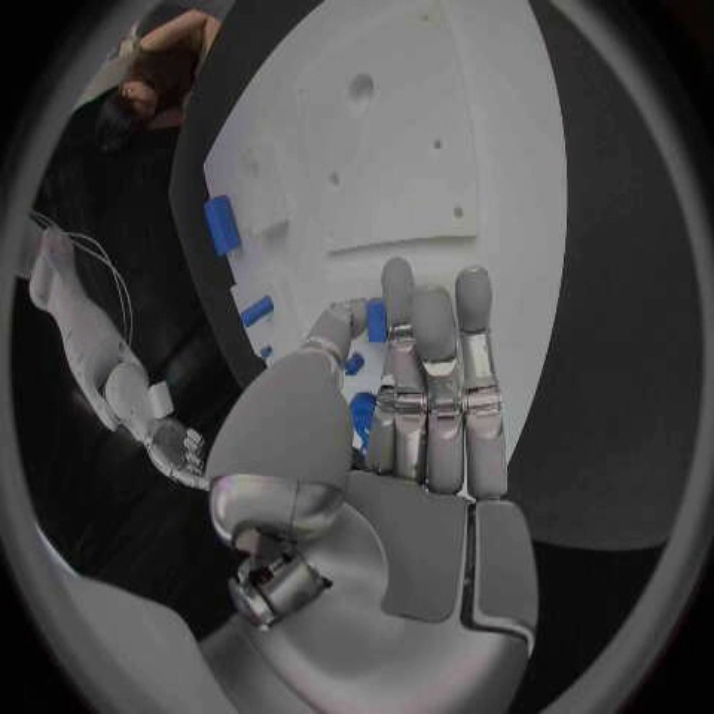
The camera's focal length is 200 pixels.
1. Which is the far one, the spot at pixel 417,223 or the spot at pixel 232,165? Format: JSON
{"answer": "spot at pixel 232,165"}
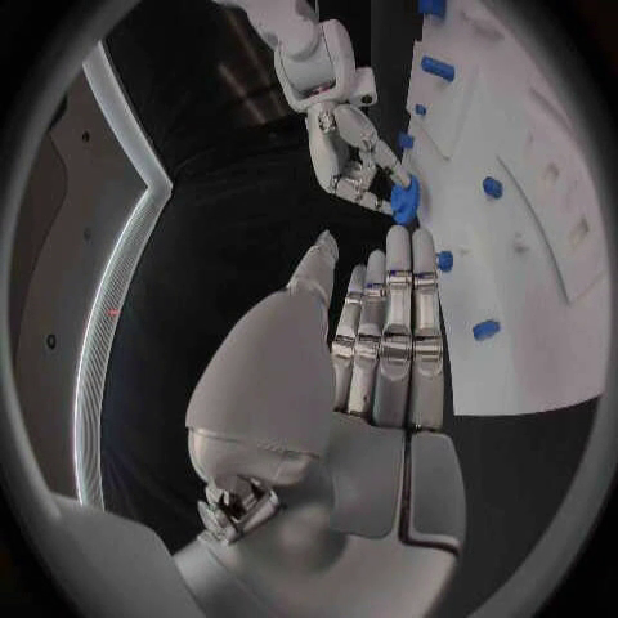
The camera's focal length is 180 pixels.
2. Which is the far one, the spot at pixel 171,189 or the spot at pixel 277,223? Format: JSON
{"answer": "spot at pixel 171,189"}
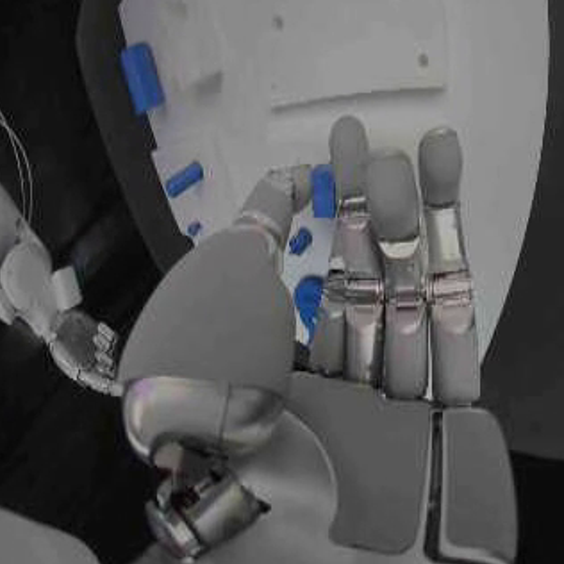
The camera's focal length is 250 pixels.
3. Which is the far one, the spot at pixel 84,256 or the spot at pixel 316,127? Format: JSON
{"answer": "spot at pixel 84,256"}
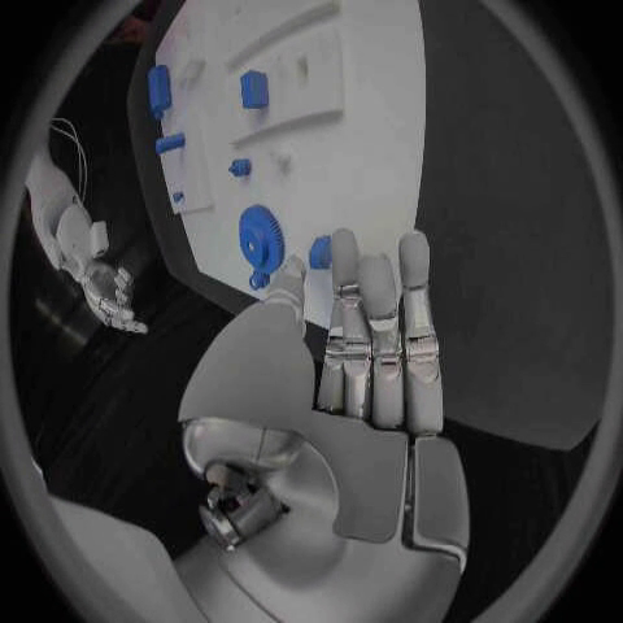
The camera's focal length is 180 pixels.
4. Which is the far one, the spot at pixel 422,158 or the spot at pixel 470,317? Format: JSON
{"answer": "spot at pixel 470,317"}
